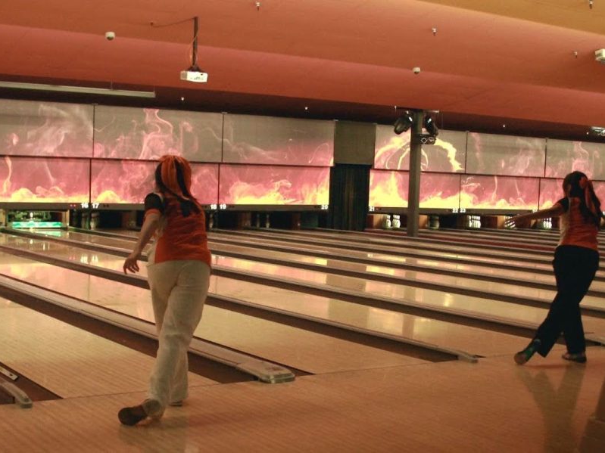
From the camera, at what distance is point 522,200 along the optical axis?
60.0ft

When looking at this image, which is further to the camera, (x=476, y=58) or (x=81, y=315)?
(x=476, y=58)

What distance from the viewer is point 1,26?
8857 mm

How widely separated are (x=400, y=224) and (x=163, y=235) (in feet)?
49.5

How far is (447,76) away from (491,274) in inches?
153

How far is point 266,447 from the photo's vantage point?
2.89 meters

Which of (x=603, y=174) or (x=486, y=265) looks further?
(x=603, y=174)

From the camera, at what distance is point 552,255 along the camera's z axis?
11622mm

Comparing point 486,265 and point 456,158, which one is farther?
point 456,158

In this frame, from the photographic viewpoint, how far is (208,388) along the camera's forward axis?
3.67 m

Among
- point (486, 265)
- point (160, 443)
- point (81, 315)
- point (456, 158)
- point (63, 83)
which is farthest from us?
point (456, 158)

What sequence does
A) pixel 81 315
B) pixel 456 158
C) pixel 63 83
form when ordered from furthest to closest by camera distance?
1. pixel 456 158
2. pixel 63 83
3. pixel 81 315

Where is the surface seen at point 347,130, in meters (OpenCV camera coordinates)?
(0.86, -1.83, 15.87)

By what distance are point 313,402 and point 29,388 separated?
1226 mm

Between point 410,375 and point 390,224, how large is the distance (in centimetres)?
1363

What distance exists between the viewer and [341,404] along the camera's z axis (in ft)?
11.4

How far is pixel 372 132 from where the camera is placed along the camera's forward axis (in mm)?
16148

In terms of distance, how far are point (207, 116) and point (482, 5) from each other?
7426 mm

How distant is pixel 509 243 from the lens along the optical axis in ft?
45.2

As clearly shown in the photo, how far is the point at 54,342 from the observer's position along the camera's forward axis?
14.9ft

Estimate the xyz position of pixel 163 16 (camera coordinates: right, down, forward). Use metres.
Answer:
(-1.42, -2.14, 8.40)

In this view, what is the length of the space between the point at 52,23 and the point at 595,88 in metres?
7.31

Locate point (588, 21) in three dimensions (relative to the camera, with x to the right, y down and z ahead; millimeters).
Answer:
(2870, -2060, 8478)
